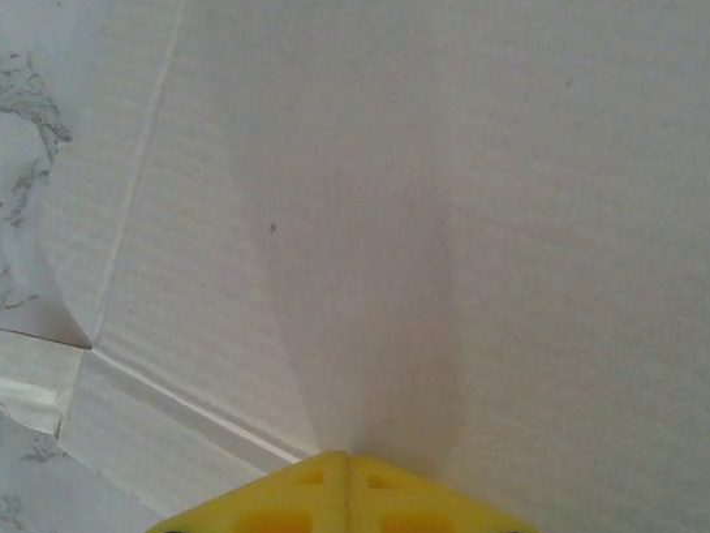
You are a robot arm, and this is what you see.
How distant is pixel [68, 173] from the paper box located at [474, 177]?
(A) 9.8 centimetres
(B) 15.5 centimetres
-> (A)
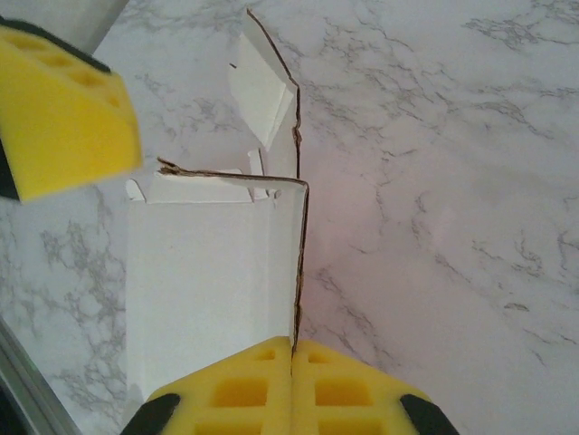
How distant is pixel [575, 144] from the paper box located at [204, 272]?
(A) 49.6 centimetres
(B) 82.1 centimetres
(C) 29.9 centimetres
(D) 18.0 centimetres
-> (C)
